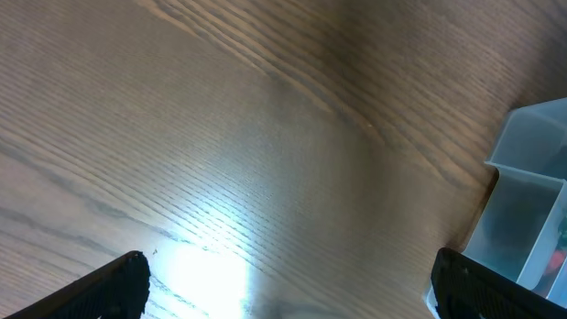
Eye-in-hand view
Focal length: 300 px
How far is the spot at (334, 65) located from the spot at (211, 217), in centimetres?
Looks like 20.0 centimetres.
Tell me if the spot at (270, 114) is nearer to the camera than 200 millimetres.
No
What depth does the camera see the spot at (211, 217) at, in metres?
The spot at (211, 217) sits about 0.307 metres away.
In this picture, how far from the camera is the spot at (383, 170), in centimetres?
31.3 centimetres.
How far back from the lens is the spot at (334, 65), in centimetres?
30.0 centimetres or so.
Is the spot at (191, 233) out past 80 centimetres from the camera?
No
